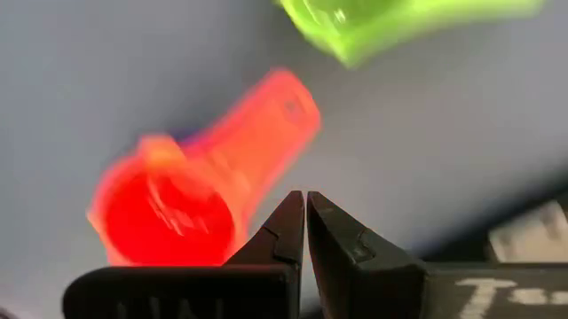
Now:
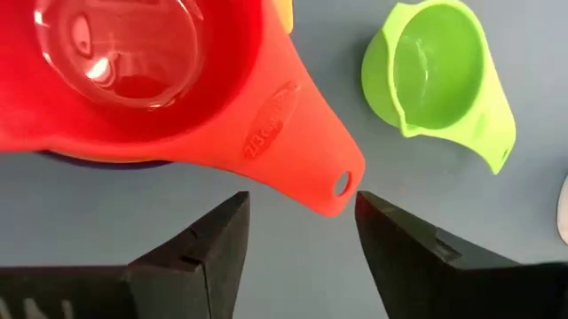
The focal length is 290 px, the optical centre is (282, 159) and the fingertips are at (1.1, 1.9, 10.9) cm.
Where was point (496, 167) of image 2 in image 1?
[526, 7]
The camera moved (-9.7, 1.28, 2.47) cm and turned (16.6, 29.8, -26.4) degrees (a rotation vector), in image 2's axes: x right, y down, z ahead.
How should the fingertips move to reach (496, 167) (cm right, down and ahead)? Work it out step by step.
Same point in image 1: (526, 7)
Lens distortion: small
Without the rotation = (526, 7) rotated by (-16.6, -29.8, 26.4) degrees = (344, 183)
Disparity in x = 344 - 496 = -152 px
Pixels from centre = 344 - 282 = 62 px
Depth = (focal length × move right - pixels from centre × move ahead) / disparity = (290 × (-9.7) - 62 × 2.47) / (-152) = (-2813 - 153.14) / (-152) = -2966.14 / (-152) = 19.5 cm
Right of the camera ≈ 14.6 cm
Down from the camera ≈ 0.6 cm
From the fingertips = (right, down, depth) - fingertips = (14.6, 0.6, 19.5) - (1.1, 1.9, 10.9) = (13.5, -1.3, 8.6) cm
Is that point where the fingertips would close? no
